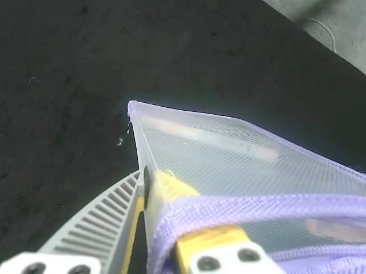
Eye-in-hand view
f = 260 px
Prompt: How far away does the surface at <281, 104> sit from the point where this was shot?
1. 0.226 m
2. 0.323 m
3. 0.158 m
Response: 2.

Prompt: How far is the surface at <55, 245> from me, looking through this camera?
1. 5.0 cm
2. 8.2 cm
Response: 2.

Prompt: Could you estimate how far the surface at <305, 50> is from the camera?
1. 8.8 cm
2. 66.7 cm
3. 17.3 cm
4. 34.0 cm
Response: 4.

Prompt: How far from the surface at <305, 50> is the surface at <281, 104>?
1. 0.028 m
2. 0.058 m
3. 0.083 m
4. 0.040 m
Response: 3.

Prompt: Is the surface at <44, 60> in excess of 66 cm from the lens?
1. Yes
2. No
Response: 2.

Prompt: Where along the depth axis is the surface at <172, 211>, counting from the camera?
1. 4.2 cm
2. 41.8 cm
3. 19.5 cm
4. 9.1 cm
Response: 4.

